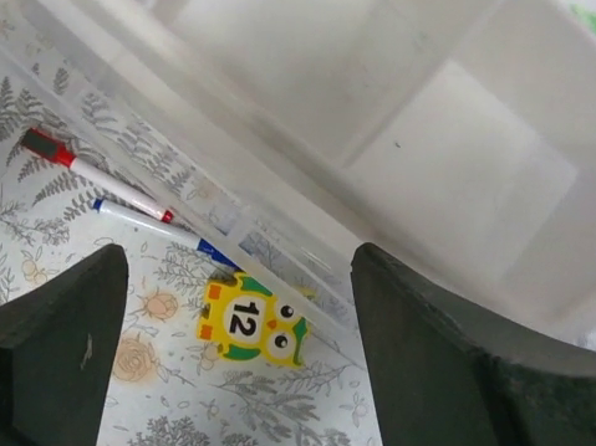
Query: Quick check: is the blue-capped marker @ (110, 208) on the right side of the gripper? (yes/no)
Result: no
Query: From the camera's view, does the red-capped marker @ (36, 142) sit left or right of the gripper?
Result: left
